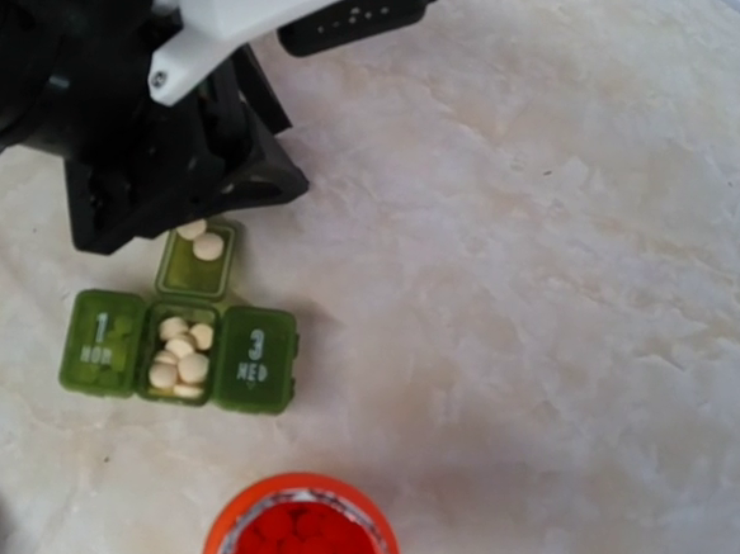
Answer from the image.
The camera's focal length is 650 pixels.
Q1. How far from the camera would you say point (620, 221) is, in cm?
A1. 31.3 centimeters

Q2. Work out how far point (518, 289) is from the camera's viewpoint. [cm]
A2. 29.2 centimeters

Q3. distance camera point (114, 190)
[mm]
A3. 205 millimeters

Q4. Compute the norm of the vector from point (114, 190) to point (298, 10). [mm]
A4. 87 millimeters

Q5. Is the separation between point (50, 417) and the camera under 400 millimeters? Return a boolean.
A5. True

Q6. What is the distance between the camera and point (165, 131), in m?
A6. 0.195 meters

